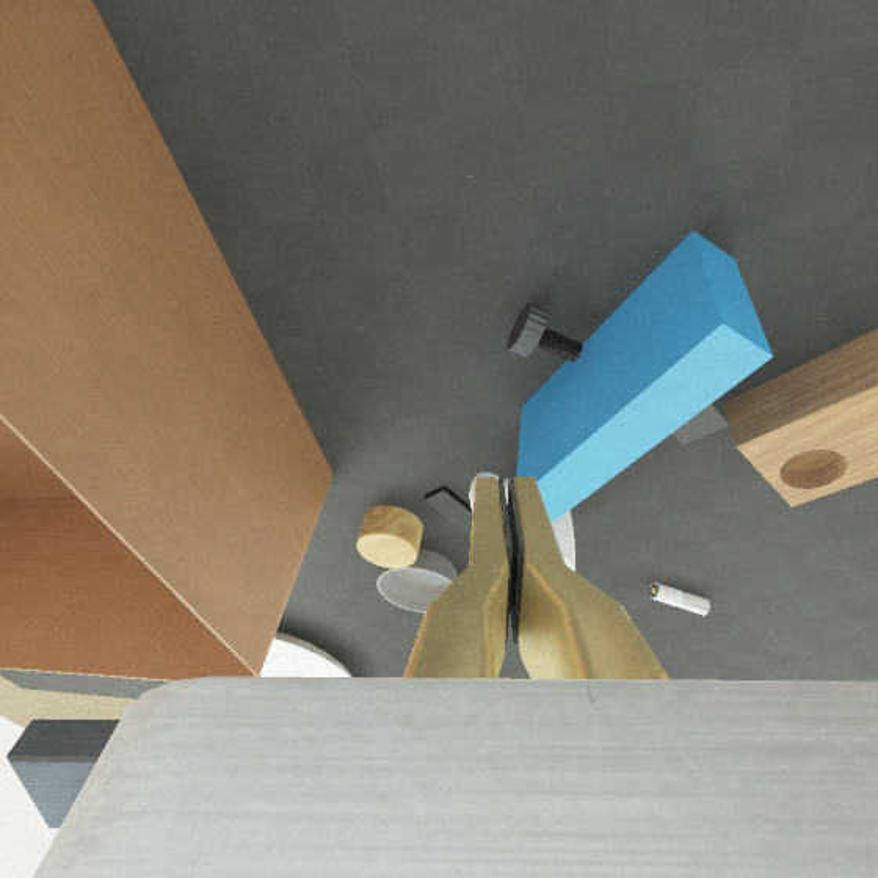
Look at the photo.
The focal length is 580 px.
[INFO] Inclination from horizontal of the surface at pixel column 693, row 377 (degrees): 0
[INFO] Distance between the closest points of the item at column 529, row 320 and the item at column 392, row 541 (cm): 20.0
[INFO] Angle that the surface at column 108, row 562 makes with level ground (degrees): 90
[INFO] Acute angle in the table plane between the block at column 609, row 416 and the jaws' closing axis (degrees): 60
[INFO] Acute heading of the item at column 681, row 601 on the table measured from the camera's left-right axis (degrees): 19
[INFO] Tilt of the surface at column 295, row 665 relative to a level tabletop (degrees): 0
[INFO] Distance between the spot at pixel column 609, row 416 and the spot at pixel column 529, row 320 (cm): 7.1
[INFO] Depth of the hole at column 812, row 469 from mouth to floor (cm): 1.4
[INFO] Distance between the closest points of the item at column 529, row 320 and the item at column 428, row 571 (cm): 24.0
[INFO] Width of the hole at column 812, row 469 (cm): 3.4
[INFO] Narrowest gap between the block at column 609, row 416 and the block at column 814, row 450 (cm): 6.9
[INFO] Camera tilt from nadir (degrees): 46
